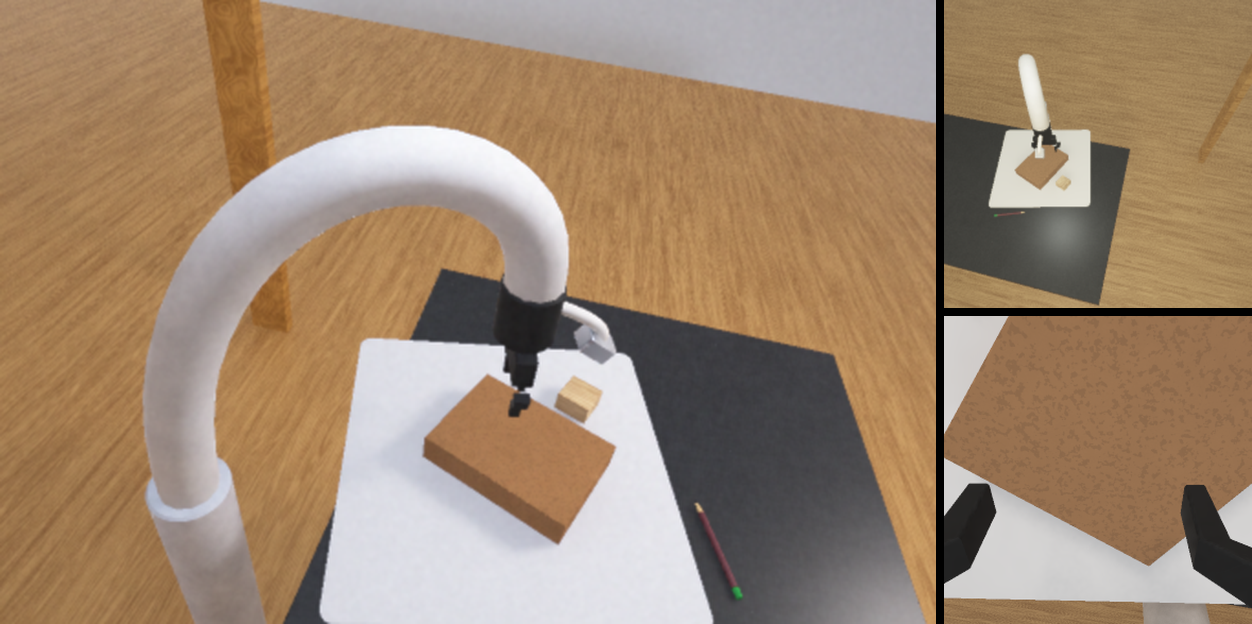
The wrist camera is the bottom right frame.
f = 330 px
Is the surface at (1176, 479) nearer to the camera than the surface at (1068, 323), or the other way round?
the surface at (1068, 323)
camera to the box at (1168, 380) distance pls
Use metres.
0.140 m
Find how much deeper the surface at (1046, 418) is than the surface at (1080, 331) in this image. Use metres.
0.024 m
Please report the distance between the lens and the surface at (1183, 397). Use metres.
0.144 m
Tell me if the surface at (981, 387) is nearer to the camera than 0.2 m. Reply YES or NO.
YES
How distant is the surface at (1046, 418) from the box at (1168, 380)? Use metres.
0.059 m
